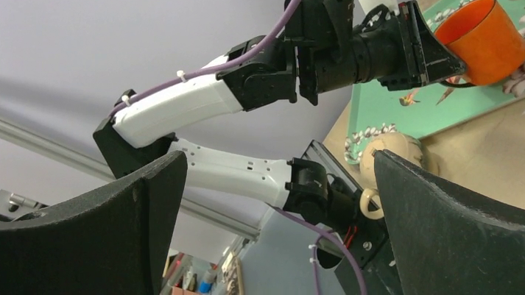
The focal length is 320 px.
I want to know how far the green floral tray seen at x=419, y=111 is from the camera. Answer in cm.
55.2 centimeters

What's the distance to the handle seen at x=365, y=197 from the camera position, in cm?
47.9 centimeters

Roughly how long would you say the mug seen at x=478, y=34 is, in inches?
4.4 inches

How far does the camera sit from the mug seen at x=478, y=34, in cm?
37.9 centimeters

